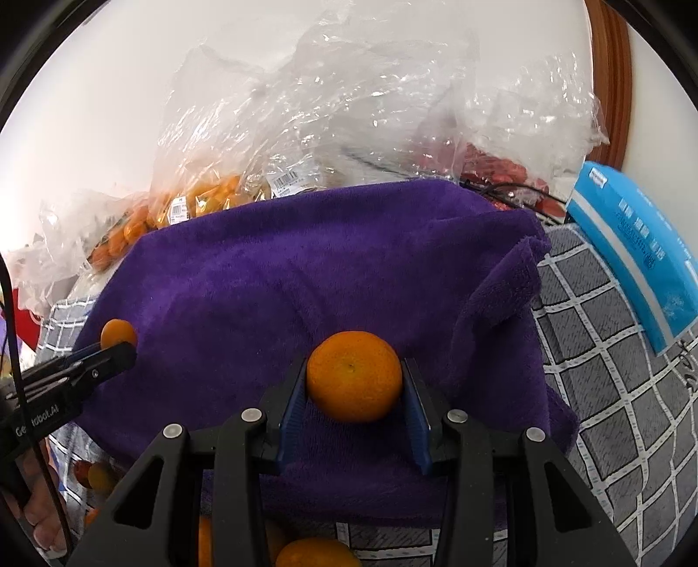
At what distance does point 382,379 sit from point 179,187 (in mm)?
342

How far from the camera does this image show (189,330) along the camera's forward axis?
6.80 inches

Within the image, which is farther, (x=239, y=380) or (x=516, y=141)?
(x=516, y=141)

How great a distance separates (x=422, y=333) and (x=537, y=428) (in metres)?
0.085

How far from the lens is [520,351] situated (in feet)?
0.325

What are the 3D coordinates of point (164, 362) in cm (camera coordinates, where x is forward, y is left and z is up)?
(15.6, 13.7, -4.7)

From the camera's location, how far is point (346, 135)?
19.7 cm

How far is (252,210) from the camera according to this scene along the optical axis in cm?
21.6

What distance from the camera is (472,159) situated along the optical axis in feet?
0.738

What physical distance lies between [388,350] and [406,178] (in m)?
0.176

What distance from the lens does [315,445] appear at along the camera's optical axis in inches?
4.40

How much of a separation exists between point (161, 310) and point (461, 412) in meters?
0.235

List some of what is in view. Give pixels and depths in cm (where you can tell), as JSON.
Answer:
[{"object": "bigger orange", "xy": [354, 376], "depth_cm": 9.6}, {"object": "blue box", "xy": [632, 249]}]

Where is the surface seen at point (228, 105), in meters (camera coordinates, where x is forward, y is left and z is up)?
(0.226, 0.144, 0.221)

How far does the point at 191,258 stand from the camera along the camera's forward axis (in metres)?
0.228

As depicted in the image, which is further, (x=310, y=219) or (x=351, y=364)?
(x=310, y=219)

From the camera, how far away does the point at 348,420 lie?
98 millimetres

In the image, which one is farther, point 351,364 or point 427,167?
point 427,167
